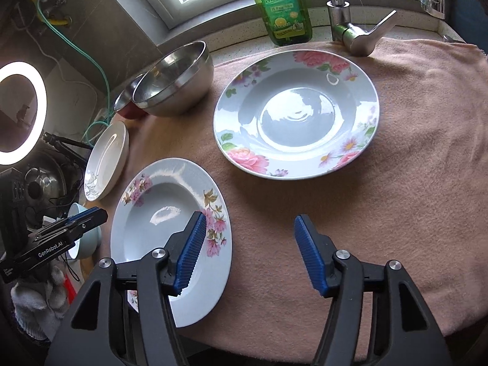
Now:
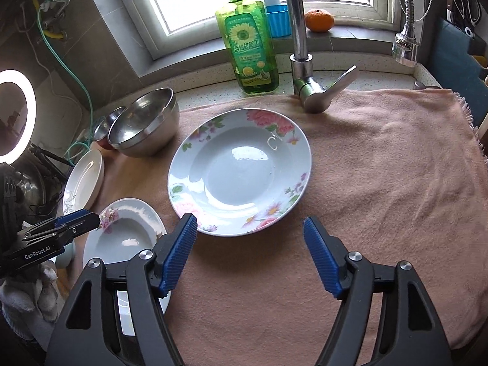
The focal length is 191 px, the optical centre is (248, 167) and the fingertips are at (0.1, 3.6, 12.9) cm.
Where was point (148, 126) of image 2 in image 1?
[180, 78]
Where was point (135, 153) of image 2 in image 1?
[165, 111]
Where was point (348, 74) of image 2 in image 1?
[387, 20]
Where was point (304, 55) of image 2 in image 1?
[341, 1]
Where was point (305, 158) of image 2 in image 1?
[369, 92]
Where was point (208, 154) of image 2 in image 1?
[256, 98]
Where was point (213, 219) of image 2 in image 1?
[279, 162]
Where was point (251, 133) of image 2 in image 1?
[302, 75]
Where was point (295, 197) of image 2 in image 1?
[371, 129]
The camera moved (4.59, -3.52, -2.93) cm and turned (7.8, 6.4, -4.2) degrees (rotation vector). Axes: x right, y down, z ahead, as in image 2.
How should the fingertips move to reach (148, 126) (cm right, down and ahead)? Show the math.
In image 1: (180, 78)
Lens distortion: too large to triangulate
Depth ≈ 24.4 cm
Right of the camera ≈ -14.4 cm
Down from the camera ≈ -5.9 cm
From the fingertips = (right, down, depth) − fingertips = (-14.4, -5.9, 24.4) − (0.1, 3.6, 12.9) = (-14.5, -9.5, 11.5) cm
Between the fingers? no
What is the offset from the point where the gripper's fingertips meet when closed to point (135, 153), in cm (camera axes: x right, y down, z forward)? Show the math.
In image 1: (165, 111)
Lens distortion: too large to triangulate
Depth ≈ 26.7 cm
Right of the camera ≈ -18.2 cm
Down from the camera ≈ -2.3 cm
From the fingertips = (right, down, depth) − fingertips = (-18.2, -2.3, 26.7) − (0.1, 3.6, 12.9) = (-18.3, -5.9, 13.8) cm
Between the fingers? no
